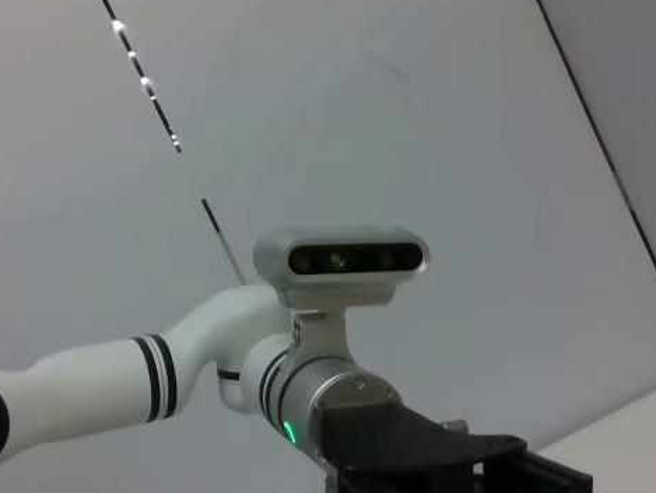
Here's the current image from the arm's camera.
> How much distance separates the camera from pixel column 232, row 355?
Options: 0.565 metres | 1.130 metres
0.565 metres
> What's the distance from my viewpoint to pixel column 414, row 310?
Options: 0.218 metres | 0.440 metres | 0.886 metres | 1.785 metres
0.886 metres
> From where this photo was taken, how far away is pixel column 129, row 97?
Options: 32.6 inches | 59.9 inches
32.6 inches
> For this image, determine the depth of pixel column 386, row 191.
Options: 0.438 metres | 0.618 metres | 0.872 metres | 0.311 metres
0.872 metres
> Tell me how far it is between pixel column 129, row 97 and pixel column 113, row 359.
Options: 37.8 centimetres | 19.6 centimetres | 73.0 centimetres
37.8 centimetres
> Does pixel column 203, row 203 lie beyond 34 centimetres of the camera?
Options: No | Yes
Yes
